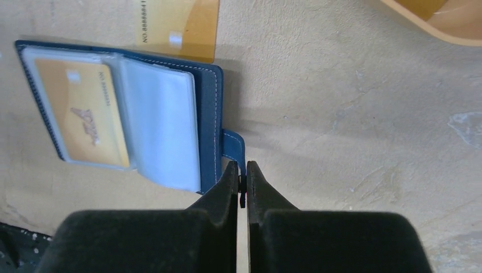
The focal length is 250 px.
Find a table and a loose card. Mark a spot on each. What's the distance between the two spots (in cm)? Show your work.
Table: pixel (370, 114), depth ~ 16.0 cm
Loose card: pixel (177, 23), depth ~ 15.3 cm
Gap across the image ~ 13.6 cm
Depth gap = 16.0 - 15.3 = 0.7 cm
Straight-line distance = sqrt(gap across the image**2 + depth gap**2) = sqrt(13.6**2 + 0.7**2) = 13.6 cm
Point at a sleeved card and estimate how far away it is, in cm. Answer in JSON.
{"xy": [86, 114], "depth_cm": 18.2}
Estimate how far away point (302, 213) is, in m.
0.03
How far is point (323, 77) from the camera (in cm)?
15.4
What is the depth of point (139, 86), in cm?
16.3
